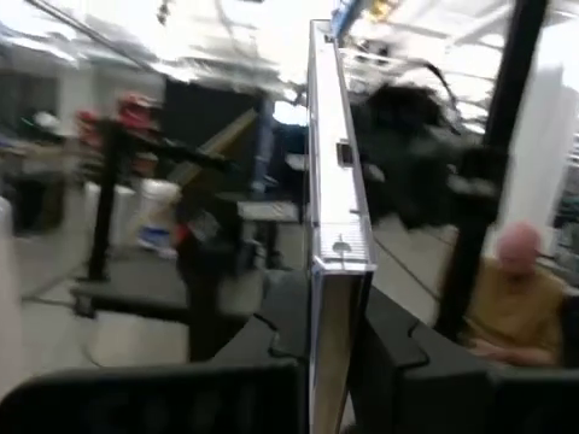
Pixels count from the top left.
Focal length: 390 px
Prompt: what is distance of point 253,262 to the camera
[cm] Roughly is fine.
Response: Looks like 125 cm.

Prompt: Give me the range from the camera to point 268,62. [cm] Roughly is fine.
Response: About 459 cm.

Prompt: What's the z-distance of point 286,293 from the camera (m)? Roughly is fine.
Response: About 0.09 m.

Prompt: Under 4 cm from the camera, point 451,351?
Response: Nope

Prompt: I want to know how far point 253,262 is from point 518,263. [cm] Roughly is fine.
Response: That's roughly 123 cm.

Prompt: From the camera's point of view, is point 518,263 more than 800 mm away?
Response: Yep

